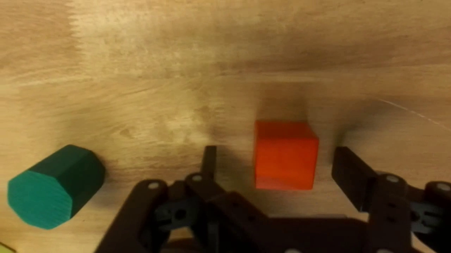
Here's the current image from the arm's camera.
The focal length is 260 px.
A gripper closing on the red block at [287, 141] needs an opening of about 0.032 m.
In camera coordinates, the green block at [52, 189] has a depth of 0.144 m.
